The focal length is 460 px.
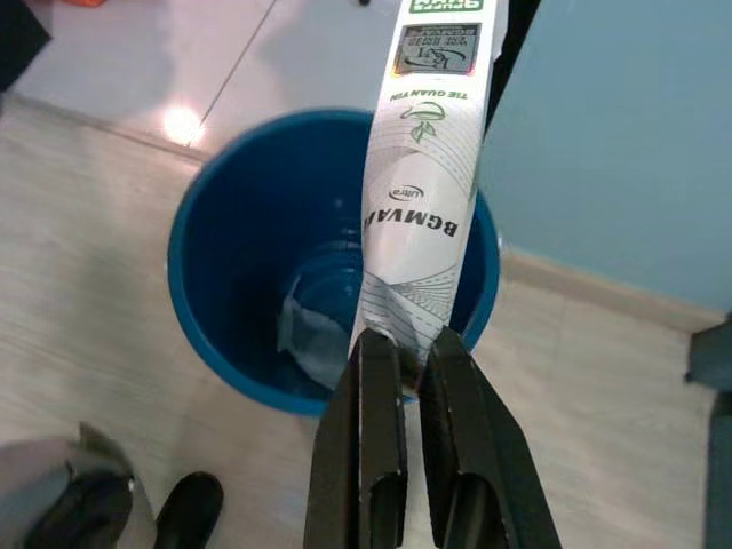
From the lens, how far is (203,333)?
0.381 m

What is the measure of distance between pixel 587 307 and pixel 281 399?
1.820 ft

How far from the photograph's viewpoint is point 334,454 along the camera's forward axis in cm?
7.0

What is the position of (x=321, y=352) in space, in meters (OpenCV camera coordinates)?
(-0.064, 0.117, 0.655)

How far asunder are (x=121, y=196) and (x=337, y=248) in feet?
1.349

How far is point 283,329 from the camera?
66.0 centimetres

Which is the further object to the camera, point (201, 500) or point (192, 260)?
point (201, 500)

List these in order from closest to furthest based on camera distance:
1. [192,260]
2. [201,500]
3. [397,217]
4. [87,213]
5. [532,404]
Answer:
[397,217]
[192,260]
[201,500]
[532,404]
[87,213]

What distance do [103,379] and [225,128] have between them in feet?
1.540

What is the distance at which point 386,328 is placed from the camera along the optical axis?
10.0 cm

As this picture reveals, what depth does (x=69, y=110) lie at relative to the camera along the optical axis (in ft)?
2.787

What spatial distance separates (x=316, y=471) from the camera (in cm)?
7.0

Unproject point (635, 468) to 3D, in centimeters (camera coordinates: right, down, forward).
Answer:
(38.0, 28.0, 65.0)

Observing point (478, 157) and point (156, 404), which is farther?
point (156, 404)

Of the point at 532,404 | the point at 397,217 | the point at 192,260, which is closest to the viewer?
the point at 397,217

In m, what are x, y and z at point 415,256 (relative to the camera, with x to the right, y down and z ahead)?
(0.011, -0.003, 0.101)

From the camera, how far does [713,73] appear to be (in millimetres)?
351

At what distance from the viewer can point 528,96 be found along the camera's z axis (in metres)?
0.423

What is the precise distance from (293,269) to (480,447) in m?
0.628

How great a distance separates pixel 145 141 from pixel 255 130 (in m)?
0.483

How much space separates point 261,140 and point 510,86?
244 mm

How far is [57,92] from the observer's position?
861 millimetres

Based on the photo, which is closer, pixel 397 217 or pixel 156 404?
pixel 397 217
